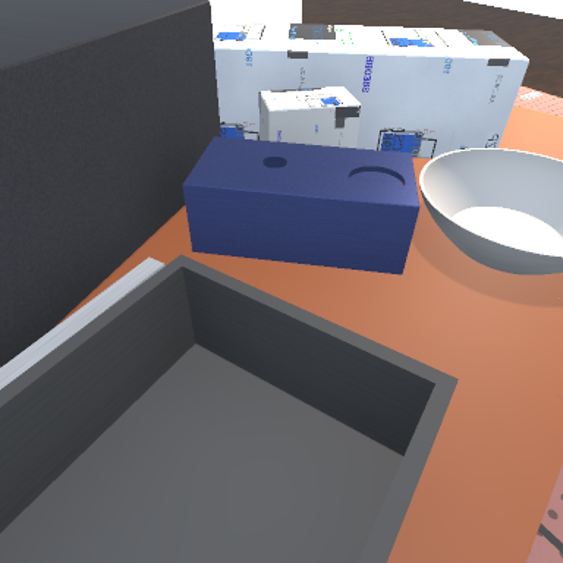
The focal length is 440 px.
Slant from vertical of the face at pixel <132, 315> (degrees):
1
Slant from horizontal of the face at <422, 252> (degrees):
0
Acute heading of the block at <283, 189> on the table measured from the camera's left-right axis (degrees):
9
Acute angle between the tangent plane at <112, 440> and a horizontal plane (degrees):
0
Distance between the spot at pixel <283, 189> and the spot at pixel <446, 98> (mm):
180
